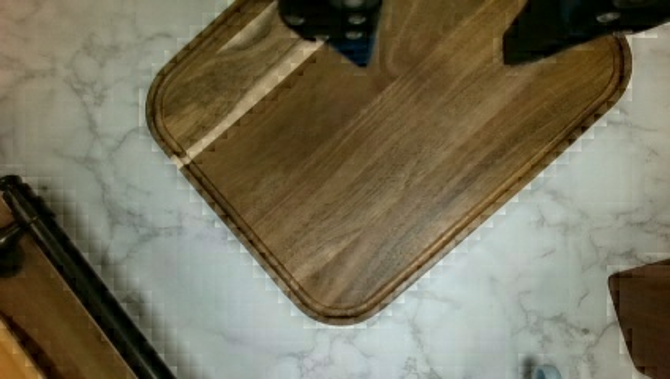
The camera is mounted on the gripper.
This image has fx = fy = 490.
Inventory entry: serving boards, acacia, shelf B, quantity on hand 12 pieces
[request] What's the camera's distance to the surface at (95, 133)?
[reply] 48.6 centimeters
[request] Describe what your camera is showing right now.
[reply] A wooden board with rounded corners and a grooved edge lies on a marble-patterned surface beneath my dark gripper jaws, with parts of other brown objects at the left and right edges.
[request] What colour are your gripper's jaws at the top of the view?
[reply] Black
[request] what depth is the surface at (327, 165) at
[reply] 45.8 centimeters
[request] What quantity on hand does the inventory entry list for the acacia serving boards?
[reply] The entry lists 12 pieces on hand.
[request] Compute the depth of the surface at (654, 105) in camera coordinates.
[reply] 45.2 centimeters
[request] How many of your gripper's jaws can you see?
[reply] I can see two gripper jaws.
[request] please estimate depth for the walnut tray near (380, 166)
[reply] 45.5 centimeters
